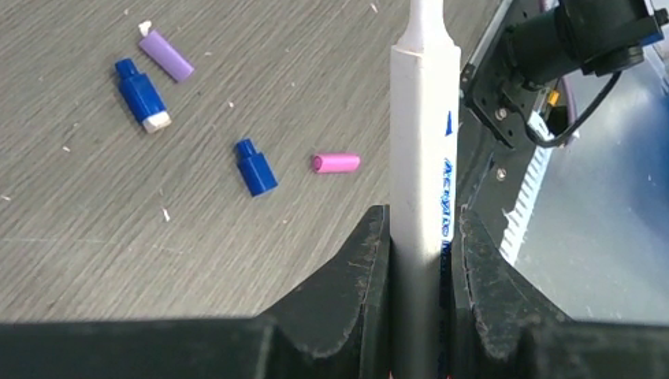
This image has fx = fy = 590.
Q1. Give me the range from the camera to the spot at 349,260. I need it in cm. Use a full sentence.
A1. The spot at 349,260 is at a depth of 10.5 centimeters.

Q2. What depth does the camera see the spot at 99,268 at? I need it in cm. Use a full sentence.
A2. The spot at 99,268 has a depth from the camera of 30.6 centimeters.

Q3. What's the length of the vector from the spot at 465,257 to the spot at 349,260? I need it in cm. Use a full sentence.
A3. Measured in 3D, the distance from the spot at 465,257 to the spot at 349,260 is 2.0 centimeters.

Q4. distance from camera to the spot at 465,257? I need it in cm. Use a full sentence.
A4. Seen from the camera, the spot at 465,257 lies at a depth of 10.3 centimeters.

Q5. Tell me the distance between the camera and the spot at 668,92. I need it in cm. Use a full sentence.
A5. Seen from the camera, the spot at 668,92 lies at a depth of 77.2 centimeters.

